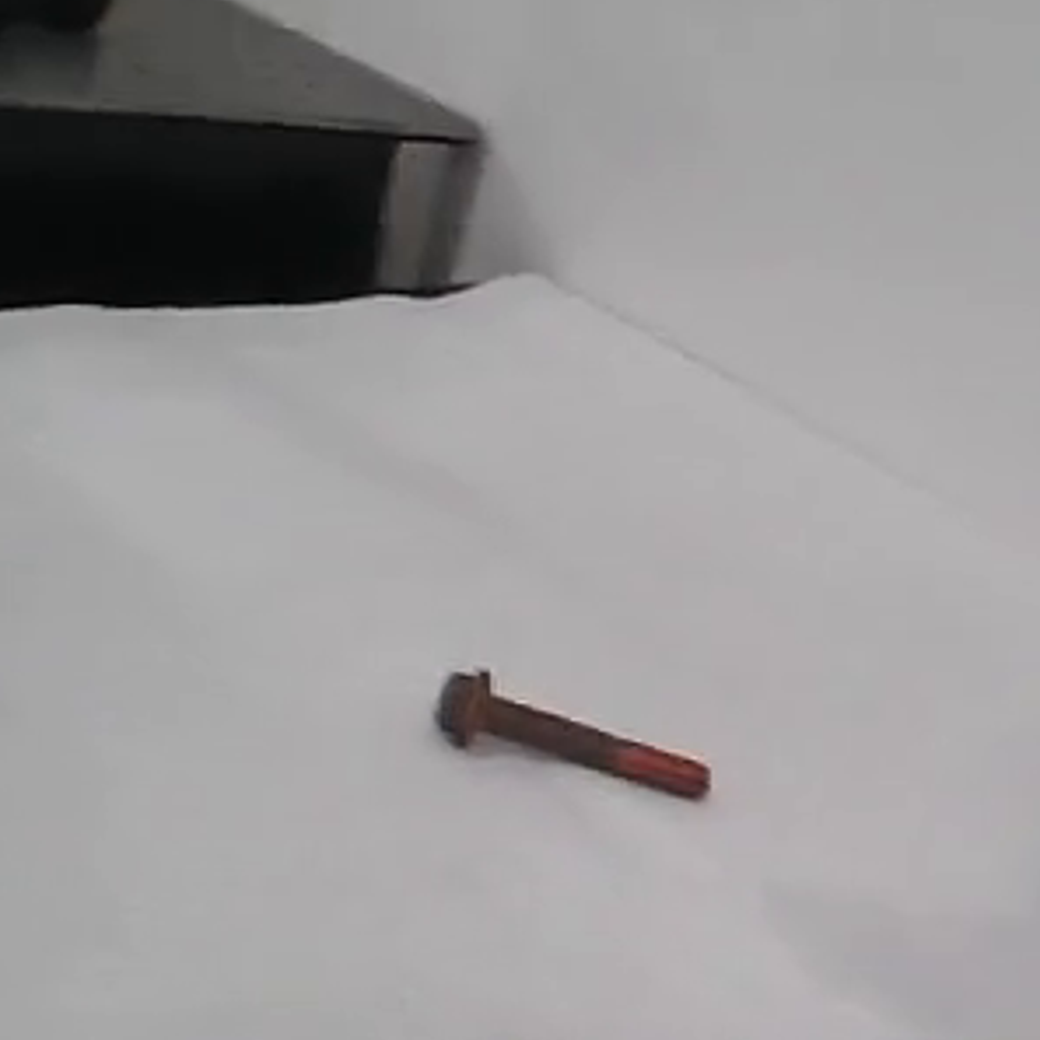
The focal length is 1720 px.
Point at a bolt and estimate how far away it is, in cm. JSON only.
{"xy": [569, 737], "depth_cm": 43.1}
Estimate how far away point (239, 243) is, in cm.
70.9
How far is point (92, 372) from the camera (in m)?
0.545
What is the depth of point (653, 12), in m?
0.769
